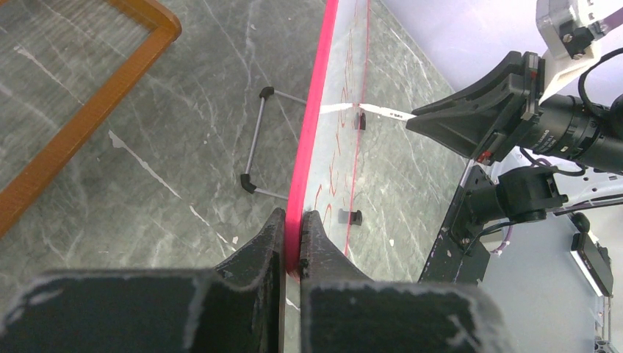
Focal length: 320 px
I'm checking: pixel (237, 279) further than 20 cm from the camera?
no
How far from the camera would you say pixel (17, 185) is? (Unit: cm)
26.5 cm or so.
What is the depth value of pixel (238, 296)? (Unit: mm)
I'd estimate 42 mm.
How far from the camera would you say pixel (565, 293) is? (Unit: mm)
I'd say 707 mm.
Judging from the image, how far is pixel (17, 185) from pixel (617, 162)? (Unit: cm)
I get 52.9 cm.
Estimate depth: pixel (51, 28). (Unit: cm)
32.7 cm or so.
